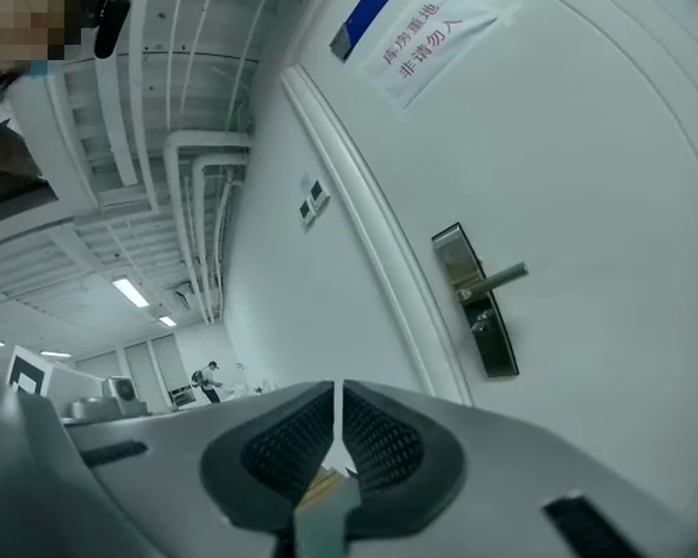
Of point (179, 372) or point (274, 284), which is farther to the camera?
point (179, 372)

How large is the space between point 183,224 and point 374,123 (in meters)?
1.737

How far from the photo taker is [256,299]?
1691mm

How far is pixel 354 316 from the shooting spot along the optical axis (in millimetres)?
728

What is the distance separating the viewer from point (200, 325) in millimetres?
3733

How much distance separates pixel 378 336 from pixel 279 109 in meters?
1.064

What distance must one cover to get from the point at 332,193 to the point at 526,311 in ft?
2.011

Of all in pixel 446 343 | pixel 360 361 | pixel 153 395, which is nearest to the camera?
pixel 446 343

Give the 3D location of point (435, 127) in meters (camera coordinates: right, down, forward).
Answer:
(0.183, -0.312, 0.370)

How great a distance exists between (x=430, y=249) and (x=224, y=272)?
3.026 metres

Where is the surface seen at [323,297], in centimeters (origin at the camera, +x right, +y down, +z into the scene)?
(-10.2, 7.4, 85.3)

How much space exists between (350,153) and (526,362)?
668mm

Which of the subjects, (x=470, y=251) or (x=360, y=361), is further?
(x=360, y=361)

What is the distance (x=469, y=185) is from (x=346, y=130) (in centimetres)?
40.1

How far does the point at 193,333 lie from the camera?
11.742 feet

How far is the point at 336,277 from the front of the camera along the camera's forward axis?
75.6cm

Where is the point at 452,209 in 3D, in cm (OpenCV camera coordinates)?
(21.1, -14.1, 39.8)

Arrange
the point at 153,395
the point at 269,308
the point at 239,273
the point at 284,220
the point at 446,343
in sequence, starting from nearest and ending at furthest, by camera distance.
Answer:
the point at 446,343 < the point at 284,220 < the point at 269,308 < the point at 239,273 < the point at 153,395

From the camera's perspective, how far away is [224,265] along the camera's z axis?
2685 millimetres

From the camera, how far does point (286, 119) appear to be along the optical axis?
77.2 cm

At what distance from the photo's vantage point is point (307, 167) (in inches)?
28.90

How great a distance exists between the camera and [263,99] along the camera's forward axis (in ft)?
2.911

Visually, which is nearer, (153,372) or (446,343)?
(446,343)
